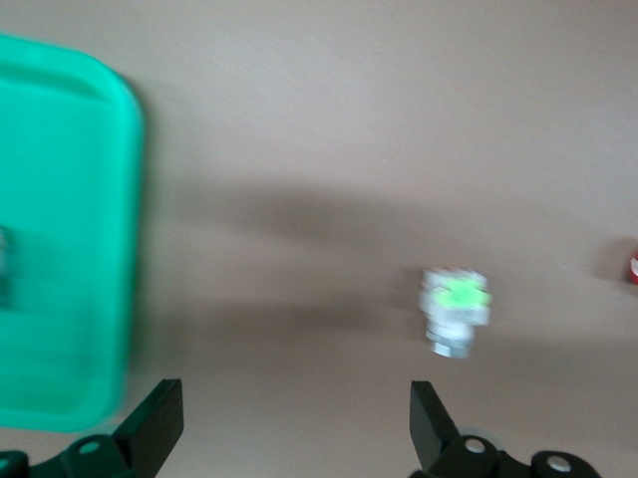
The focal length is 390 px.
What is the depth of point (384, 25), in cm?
25.1
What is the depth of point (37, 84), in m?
0.25
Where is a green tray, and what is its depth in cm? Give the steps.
Pixel: (70, 114)
Edge pixels: (71, 51), (71, 430)
Apparent size = 430 - 51 = 379 px
Physical size ≈ 26.1 cm
Distance = focal length × physical size / apparent size = 390 × 26.1 / 379 = 26.9 cm
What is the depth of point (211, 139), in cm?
26.5
